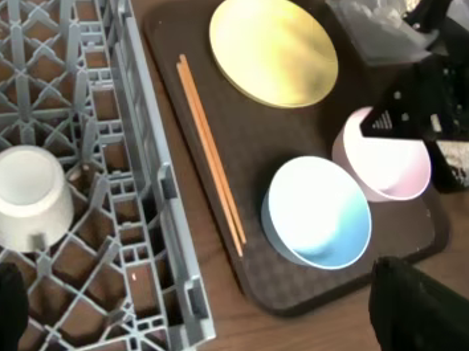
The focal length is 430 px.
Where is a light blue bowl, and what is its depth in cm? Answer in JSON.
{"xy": [314, 211], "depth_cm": 49.7}
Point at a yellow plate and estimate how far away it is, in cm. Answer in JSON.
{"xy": [270, 43], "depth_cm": 59.4}
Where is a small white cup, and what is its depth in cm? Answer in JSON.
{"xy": [29, 213], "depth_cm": 31.3}
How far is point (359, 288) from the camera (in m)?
0.47
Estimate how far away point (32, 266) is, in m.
0.38
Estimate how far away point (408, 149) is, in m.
0.54
